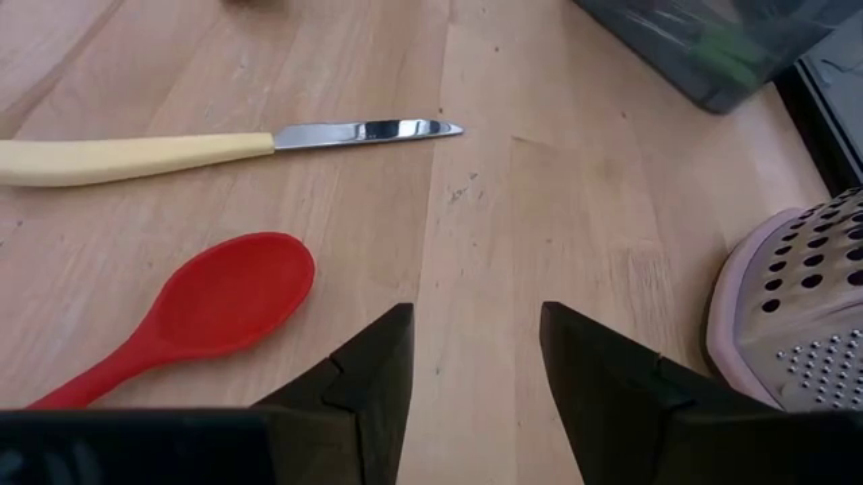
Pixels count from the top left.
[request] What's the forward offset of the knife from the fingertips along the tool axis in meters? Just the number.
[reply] 0.078
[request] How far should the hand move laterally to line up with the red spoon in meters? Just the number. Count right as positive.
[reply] -0.088
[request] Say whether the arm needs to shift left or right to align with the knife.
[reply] left
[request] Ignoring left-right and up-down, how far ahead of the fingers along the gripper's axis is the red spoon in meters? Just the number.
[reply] 0.055
